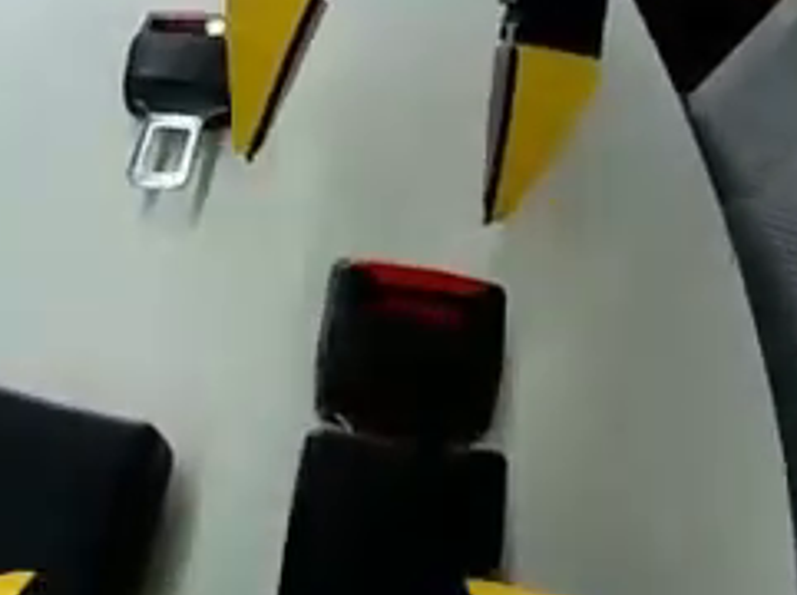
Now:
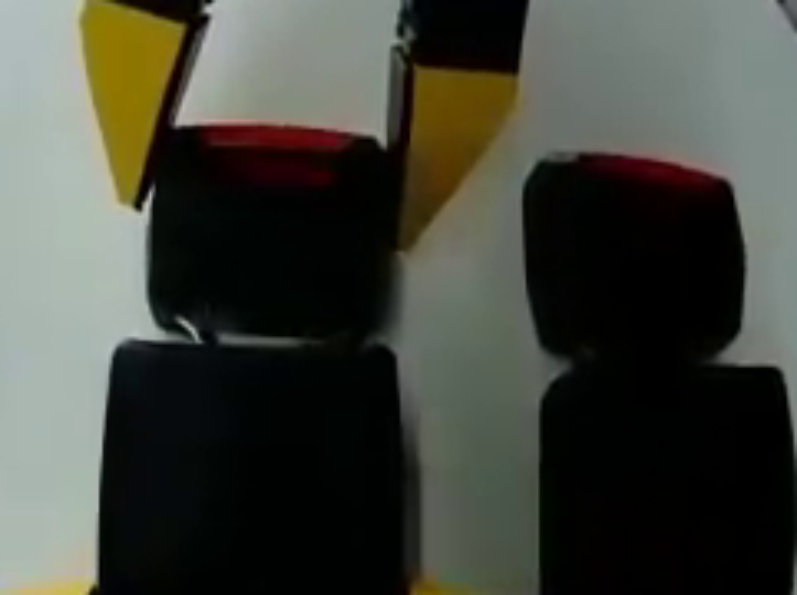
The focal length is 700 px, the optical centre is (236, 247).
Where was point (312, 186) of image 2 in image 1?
moved
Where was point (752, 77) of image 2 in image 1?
[624, 174]
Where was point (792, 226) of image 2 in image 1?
[626, 319]
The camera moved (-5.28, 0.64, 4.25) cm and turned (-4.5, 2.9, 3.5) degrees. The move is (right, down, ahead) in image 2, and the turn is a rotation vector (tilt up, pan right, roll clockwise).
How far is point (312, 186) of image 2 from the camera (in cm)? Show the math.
Match in image 1: it moved, so can't triangulate
Depth ≈ 14.1 cm
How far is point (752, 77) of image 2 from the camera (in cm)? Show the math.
Match in image 1: (624, 174)
Lens distortion: too large to triangulate
Depth ≈ 19.5 cm
